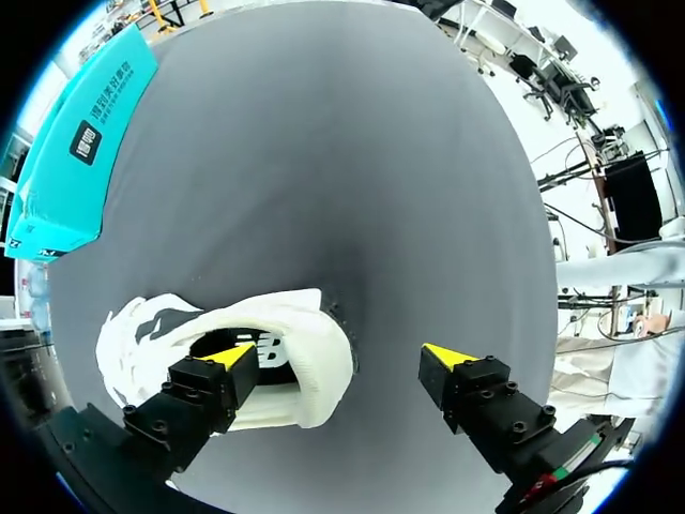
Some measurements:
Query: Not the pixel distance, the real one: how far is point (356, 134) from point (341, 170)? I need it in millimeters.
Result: Estimated: 54 mm.
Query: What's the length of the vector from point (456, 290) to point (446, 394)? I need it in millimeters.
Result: 171 mm
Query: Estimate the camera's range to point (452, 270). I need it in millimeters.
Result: 220 mm.
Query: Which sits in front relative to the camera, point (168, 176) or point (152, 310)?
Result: Point (152, 310) is closer.
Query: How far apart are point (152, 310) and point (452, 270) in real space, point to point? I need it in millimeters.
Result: Best guess: 307 mm.
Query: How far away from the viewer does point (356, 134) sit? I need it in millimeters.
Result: It's roughly 226 mm from the lens.
